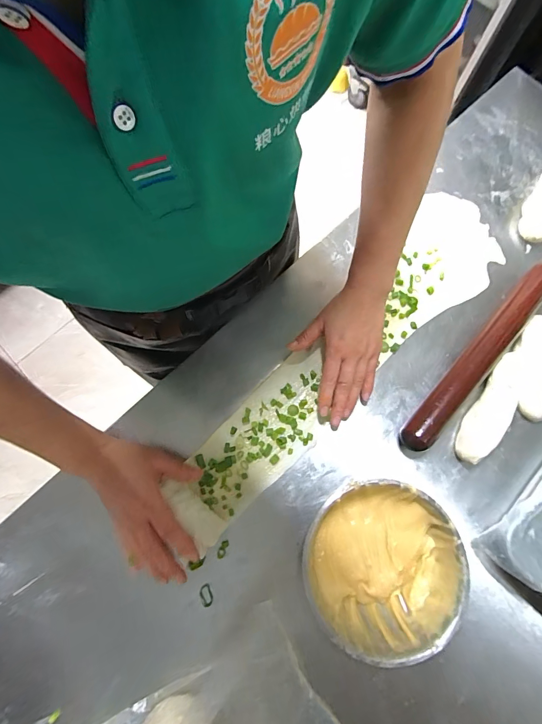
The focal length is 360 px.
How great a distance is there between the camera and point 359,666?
40.6 centimetres

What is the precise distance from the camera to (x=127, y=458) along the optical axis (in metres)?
0.389

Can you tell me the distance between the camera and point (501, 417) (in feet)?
1.452

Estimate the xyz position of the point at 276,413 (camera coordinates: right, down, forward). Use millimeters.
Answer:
(7, 67, 463)

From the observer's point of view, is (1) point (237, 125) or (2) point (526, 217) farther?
(2) point (526, 217)

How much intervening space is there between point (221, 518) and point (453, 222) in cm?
53.9

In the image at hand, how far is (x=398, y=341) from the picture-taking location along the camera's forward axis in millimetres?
489

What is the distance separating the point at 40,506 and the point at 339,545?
13.84 inches

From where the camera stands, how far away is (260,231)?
29.4 centimetres

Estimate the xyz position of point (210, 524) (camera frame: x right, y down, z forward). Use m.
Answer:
(-0.069, 0.186, 0.407)

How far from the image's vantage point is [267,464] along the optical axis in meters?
0.448

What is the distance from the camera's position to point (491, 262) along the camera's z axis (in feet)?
1.705

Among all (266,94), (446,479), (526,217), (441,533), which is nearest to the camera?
(266,94)

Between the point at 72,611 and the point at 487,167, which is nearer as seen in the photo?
the point at 72,611

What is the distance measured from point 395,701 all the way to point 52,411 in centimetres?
49.5

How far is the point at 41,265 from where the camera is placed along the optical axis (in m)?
0.220

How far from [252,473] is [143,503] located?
5.21 inches

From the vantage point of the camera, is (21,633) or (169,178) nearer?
(169,178)

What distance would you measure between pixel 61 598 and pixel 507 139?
912mm

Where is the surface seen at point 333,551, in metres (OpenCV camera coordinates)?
(0.071, 0.213, 0.400)

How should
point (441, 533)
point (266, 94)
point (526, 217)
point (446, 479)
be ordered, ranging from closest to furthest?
point (266, 94) < point (441, 533) < point (446, 479) < point (526, 217)

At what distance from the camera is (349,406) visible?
448 millimetres

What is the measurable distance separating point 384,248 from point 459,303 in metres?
0.184
